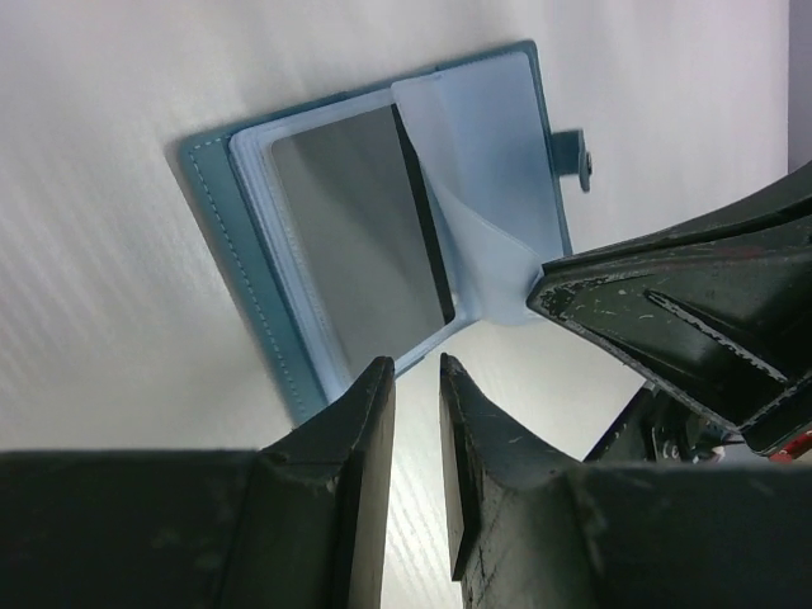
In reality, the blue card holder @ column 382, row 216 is 4.0 inches wide.
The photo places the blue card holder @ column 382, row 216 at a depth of 6.9 inches.
